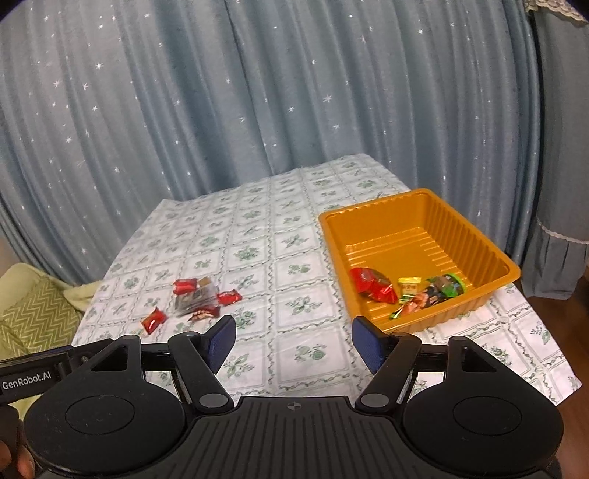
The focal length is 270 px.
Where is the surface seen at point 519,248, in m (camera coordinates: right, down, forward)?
(1.195, -0.034, 1.093)

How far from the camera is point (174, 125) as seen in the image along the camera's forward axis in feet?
2.722

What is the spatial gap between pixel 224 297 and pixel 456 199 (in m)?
1.157

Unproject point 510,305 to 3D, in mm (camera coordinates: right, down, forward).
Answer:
(291, 67, 282)

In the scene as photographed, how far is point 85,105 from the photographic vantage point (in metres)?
0.707

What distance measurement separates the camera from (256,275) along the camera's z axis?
489 millimetres

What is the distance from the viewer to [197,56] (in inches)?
28.02

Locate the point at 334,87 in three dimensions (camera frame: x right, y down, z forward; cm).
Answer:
(13.5, -54.5, 77.9)

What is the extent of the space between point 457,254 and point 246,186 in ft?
2.320

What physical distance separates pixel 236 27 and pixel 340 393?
0.967 metres

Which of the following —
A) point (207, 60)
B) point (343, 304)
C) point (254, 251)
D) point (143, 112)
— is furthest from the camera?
point (143, 112)

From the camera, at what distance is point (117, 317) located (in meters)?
0.489

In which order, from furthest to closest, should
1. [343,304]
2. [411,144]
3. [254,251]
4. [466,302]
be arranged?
[411,144], [254,251], [343,304], [466,302]

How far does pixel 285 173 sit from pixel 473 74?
921 millimetres

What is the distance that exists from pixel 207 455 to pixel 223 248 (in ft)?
1.864

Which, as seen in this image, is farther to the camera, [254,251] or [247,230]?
[247,230]

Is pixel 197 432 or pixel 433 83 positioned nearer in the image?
pixel 197 432

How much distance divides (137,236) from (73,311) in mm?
672

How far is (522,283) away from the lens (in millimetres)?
1080

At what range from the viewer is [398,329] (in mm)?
276

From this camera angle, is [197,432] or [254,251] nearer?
[197,432]

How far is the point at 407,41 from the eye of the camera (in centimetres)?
69.1

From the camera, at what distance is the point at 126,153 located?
0.850 m
